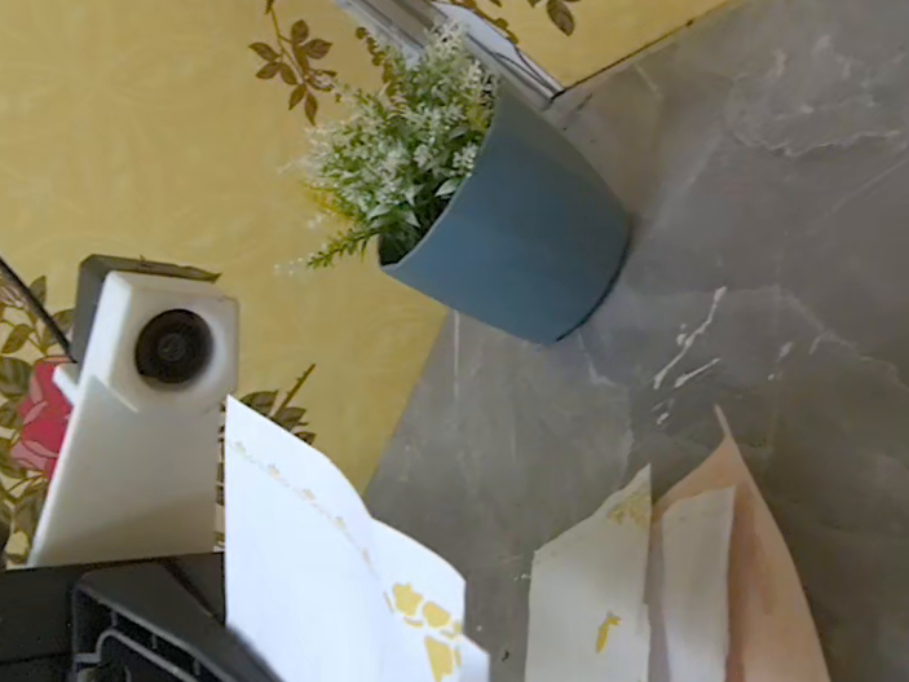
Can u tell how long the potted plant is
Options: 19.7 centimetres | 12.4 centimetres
19.7 centimetres

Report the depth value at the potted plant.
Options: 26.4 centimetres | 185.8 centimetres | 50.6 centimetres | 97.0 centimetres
50.6 centimetres

